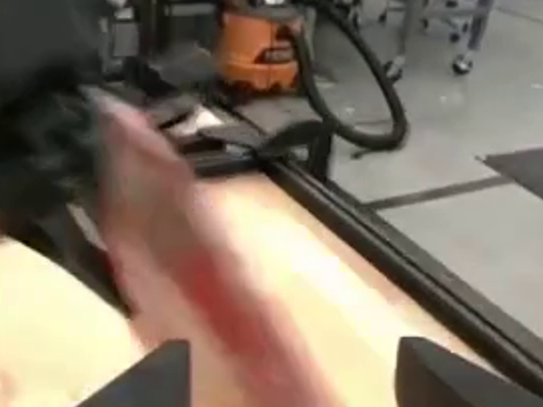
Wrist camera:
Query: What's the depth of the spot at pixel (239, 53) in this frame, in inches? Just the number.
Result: 116.8
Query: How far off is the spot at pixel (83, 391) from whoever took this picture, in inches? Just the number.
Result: 14.6
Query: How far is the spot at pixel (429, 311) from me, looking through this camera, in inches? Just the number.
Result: 19.1
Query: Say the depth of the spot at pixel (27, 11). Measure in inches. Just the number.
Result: 9.2
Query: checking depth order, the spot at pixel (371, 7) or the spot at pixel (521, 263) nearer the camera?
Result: spot at pixel (521, 263)
